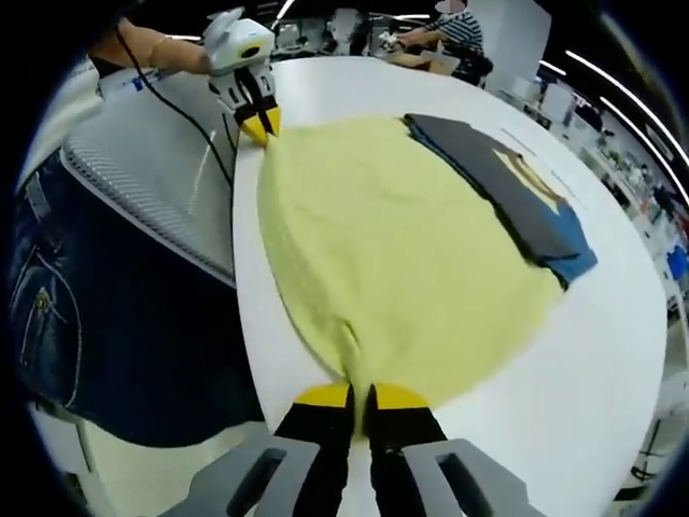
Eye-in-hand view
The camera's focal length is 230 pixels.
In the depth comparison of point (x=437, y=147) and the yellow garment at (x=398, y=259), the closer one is the yellow garment at (x=398, y=259).
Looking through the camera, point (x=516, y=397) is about 110 mm away.
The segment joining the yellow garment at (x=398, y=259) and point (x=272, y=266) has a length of 88 mm.
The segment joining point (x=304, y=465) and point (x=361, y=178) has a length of 216 mm.
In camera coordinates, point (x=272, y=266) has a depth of 150 mm.
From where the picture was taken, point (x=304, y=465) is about 45 mm away.
